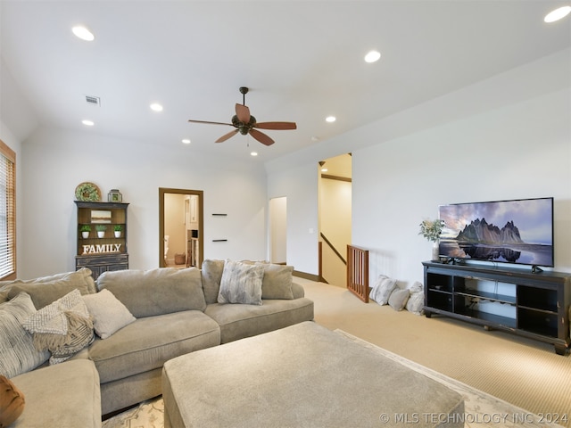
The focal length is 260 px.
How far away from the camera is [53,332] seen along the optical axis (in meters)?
1.71

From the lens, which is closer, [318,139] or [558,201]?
[558,201]

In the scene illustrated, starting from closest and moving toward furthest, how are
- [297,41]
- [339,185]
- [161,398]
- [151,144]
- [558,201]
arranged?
[161,398] → [297,41] → [558,201] → [151,144] → [339,185]

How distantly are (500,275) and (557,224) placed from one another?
871mm

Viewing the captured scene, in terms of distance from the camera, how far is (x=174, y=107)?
3.93 m

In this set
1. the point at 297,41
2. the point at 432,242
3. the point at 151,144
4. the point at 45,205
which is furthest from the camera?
the point at 151,144

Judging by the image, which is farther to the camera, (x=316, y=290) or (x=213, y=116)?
(x=316, y=290)

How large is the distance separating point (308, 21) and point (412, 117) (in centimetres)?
254

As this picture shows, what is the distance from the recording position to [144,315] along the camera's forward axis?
2.44 metres

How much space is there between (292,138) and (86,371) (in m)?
4.77

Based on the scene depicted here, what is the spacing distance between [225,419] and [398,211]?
425 cm

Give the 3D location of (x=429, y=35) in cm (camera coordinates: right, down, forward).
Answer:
(133, -166, 239)

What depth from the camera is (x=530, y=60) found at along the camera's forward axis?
273cm

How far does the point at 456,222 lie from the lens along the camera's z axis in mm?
3656

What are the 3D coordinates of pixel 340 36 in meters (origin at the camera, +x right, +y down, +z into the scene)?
(0.51, -1.65, 2.40)

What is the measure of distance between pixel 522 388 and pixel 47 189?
727 cm

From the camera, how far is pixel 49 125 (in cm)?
474

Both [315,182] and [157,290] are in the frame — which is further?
[315,182]

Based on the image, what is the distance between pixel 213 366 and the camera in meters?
1.58

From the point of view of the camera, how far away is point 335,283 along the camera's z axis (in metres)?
6.65

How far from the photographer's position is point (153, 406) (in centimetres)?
193

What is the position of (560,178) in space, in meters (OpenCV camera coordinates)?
(3.16, -0.40, 2.97)

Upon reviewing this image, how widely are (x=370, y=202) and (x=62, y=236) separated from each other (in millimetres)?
6011
